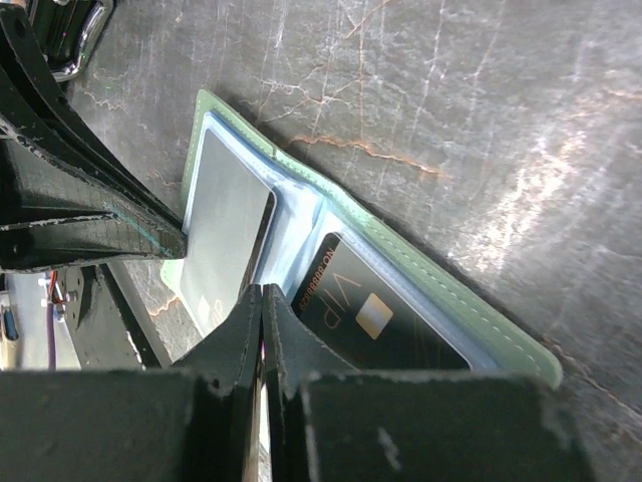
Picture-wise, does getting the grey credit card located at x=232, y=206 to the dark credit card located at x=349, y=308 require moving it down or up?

down

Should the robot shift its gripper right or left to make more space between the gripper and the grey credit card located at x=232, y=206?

right

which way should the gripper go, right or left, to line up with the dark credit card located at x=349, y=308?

right

